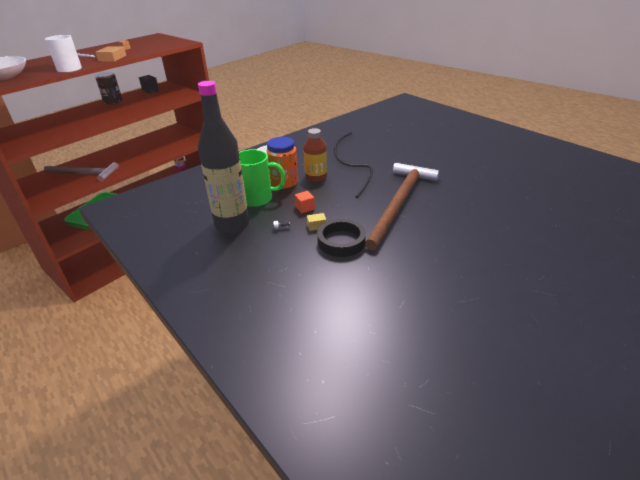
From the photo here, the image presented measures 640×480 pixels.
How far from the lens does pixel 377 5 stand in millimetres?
4361

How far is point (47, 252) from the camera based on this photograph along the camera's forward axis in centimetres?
156.9

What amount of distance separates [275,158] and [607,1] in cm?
342.4

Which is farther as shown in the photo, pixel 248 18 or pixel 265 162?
pixel 248 18

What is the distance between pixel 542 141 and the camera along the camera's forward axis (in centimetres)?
123.9

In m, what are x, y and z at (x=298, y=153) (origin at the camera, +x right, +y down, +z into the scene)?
(-0.060, -0.243, 1.222)

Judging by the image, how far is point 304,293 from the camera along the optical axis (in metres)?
0.77

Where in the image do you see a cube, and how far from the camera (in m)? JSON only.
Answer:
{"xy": [304, 202], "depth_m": 0.960}

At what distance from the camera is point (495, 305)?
732 millimetres

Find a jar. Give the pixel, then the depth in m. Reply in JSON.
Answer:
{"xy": [285, 159], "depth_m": 1.012}

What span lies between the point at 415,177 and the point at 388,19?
391.6 centimetres

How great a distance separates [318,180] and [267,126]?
2.15 m

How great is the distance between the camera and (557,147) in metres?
1.21

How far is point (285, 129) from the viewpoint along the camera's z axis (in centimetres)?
304.6

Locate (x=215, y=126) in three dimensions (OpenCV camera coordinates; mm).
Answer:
(-192, -209, 801)

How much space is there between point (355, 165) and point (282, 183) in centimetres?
24.0

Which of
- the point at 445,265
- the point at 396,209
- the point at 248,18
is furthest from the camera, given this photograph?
the point at 248,18

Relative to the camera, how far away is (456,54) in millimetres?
4060

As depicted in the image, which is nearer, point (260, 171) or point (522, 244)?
point (522, 244)
